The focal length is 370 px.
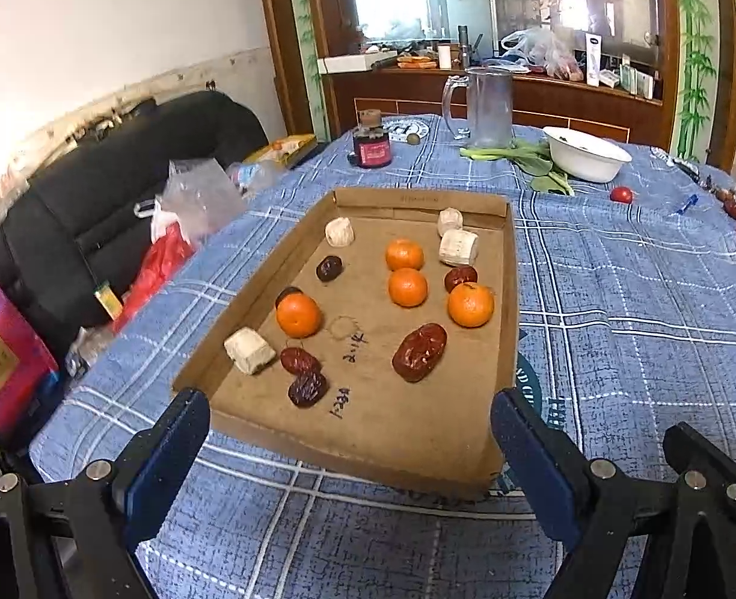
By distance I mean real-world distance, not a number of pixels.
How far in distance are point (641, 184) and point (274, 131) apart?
1.579 metres

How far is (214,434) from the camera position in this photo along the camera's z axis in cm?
22.5

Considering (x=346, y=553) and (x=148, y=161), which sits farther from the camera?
(x=148, y=161)

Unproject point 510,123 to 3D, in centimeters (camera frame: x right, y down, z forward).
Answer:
(24.1, -29.0, 53.3)

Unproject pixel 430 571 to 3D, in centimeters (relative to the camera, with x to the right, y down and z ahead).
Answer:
(3.4, 13.9, 14.9)

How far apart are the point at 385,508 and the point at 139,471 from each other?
0.510 ft

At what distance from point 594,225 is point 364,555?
41.9cm

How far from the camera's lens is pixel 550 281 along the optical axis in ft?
1.027

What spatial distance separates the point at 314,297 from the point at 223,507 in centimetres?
19.5

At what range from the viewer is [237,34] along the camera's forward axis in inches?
52.05

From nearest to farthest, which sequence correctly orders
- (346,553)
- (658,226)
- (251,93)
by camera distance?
(346,553) → (658,226) → (251,93)

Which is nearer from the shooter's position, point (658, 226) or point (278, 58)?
point (658, 226)

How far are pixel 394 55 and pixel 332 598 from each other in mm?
1438

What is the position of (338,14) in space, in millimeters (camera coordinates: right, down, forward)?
(-102, -1128, 1144)

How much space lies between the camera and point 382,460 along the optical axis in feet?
0.672

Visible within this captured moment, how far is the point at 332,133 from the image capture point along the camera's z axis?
1428mm

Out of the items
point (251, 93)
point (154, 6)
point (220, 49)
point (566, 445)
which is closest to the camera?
point (566, 445)

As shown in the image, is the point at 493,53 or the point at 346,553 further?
the point at 493,53

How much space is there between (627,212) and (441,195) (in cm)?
26.1

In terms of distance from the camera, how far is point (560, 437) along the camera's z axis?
78 mm

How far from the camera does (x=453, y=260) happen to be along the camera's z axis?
1.075 ft

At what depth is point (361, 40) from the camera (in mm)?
1244

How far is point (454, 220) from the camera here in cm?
35.9
